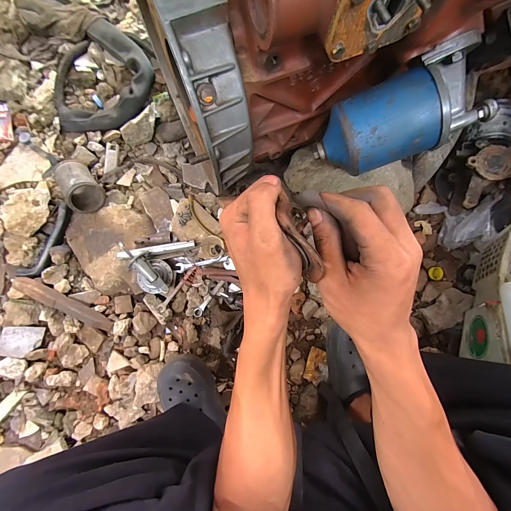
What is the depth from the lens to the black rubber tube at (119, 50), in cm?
66.0
